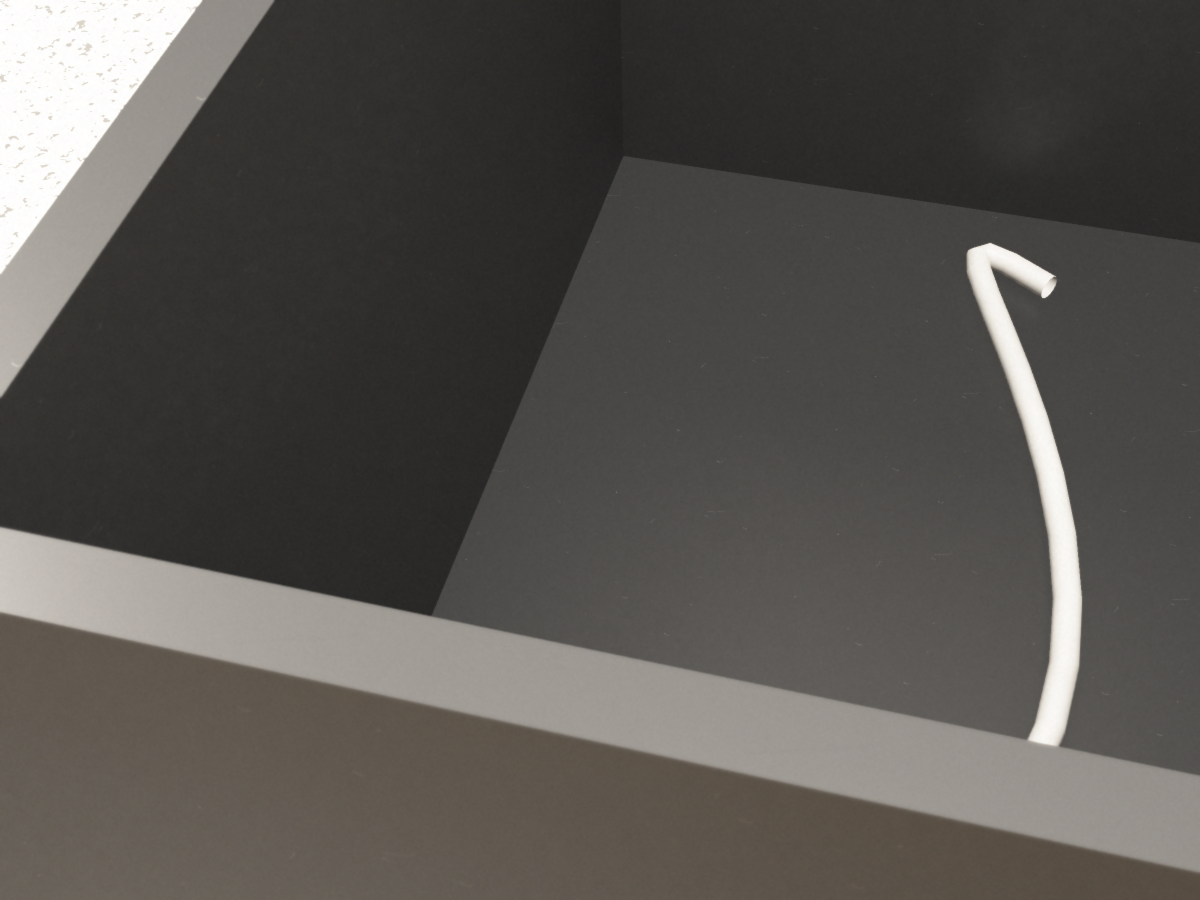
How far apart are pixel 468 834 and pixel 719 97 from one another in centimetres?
31.6

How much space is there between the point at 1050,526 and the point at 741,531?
0.222 ft

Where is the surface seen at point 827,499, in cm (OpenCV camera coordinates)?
(5.2, 1.1, 40.5)

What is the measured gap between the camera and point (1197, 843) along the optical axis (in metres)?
0.157

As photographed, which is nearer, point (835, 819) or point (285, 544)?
point (835, 819)

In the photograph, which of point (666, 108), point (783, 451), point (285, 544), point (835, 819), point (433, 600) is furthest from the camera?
point (666, 108)

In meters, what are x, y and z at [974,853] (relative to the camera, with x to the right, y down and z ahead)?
(0.034, 0.037, 0.162)

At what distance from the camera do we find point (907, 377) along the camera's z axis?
16.97 inches

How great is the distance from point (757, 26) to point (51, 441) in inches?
11.07

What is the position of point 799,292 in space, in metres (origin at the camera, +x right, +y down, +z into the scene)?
(0.051, -0.040, 0.452)

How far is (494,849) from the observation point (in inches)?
7.33

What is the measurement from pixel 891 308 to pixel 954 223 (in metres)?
0.038

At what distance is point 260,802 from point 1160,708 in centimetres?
23.0

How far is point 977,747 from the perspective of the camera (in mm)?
164

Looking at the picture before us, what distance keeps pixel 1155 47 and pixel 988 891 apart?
30.7cm

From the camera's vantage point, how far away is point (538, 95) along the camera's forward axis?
15.52 inches

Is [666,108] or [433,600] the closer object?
[433,600]

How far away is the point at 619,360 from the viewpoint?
17.22 inches

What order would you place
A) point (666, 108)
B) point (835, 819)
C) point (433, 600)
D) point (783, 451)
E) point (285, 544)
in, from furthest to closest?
point (666, 108) > point (783, 451) > point (433, 600) > point (285, 544) > point (835, 819)

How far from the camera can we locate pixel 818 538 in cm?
39.8

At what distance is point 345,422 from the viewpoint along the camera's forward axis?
310 millimetres

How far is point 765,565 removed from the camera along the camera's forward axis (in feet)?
1.289

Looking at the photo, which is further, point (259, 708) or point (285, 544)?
point (285, 544)
